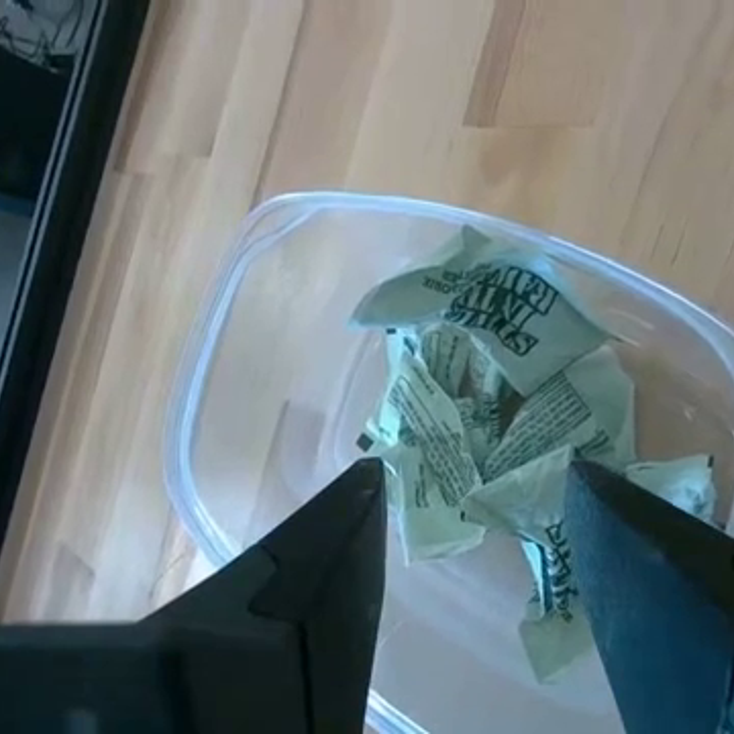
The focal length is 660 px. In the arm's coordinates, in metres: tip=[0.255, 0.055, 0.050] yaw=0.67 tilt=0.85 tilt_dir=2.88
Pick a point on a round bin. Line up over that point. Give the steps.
Round bin: at (282, 370)
Going straight down, the gripper lands at: (531, 499)
Offset right in the picture ≈ -0.107 m
Offset up in the picture ≈ 0.054 m
Picture right, in the arm's axes = (cos(yaw), sin(yaw)) = (cos(0.67), sin(0.67)) = (0.784, 0.621)
Picture up, in the arm's axes = (-sin(yaw), cos(yaw)) = (-0.621, 0.784)
Move = offset right × picture right + offset up × picture up = -0.107 × (0.784, 0.621) + 0.054 × (-0.621, 0.784) = (-0.117, -0.024) m
New position = tip + move = (0.255, 0.055) + (-0.117, -0.024) = (0.138, 0.031) m
Distance to move = √((-0.117)² + (-0.024)²) = 0.119 m
Already lined up (within 0.02 m)? 0.119 ≥ 0.02, so no
